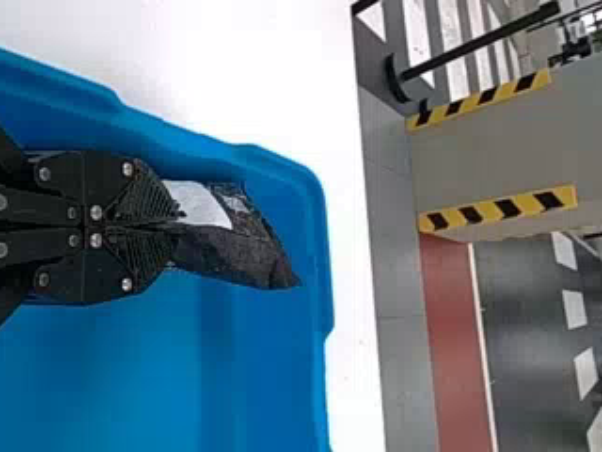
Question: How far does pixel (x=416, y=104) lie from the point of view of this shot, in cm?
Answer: 273.9 cm

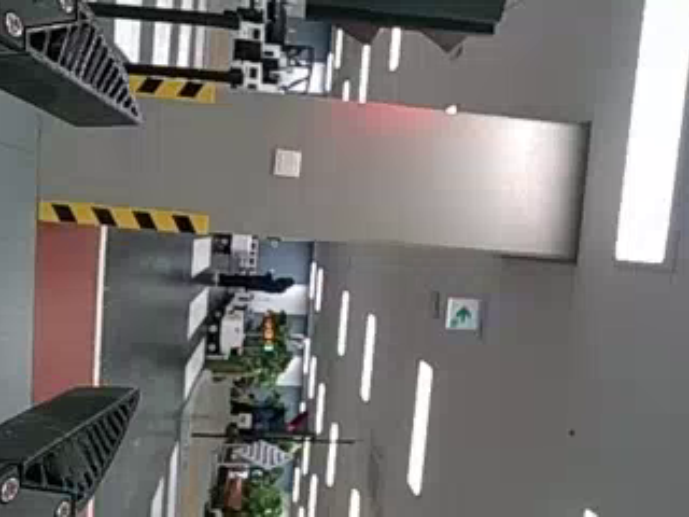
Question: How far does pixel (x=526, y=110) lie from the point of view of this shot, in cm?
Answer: 309.4 cm

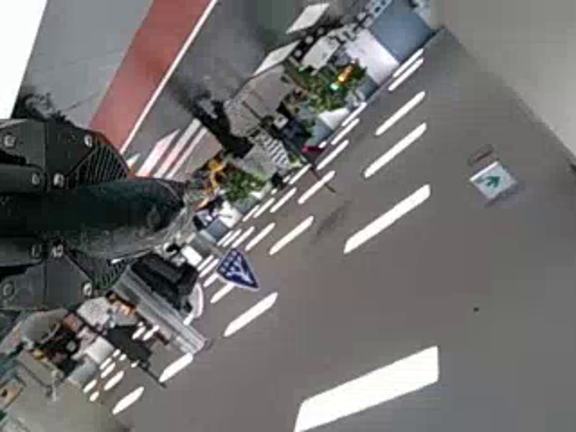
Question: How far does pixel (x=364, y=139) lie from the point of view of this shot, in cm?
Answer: 944.6 cm

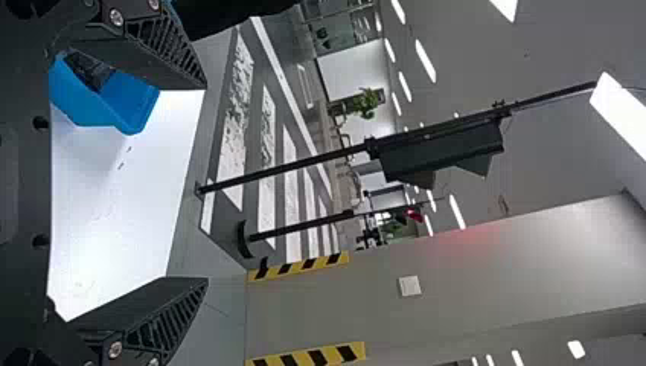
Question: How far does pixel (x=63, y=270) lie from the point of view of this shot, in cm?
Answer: 36.1 cm

